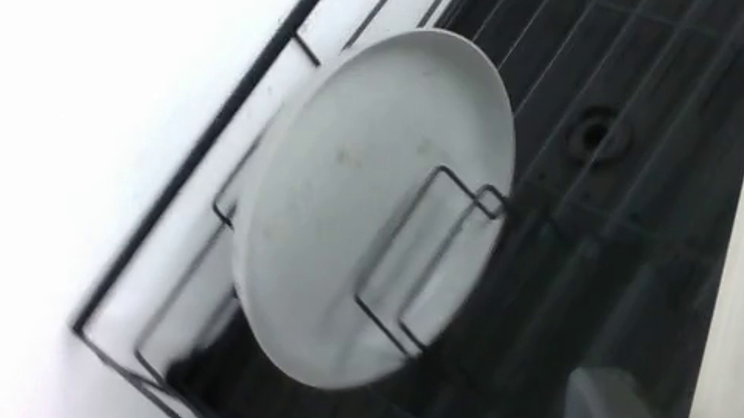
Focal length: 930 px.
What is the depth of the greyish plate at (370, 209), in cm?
45.5
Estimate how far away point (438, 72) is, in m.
0.464
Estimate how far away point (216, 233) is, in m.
0.554
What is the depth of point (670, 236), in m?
0.540
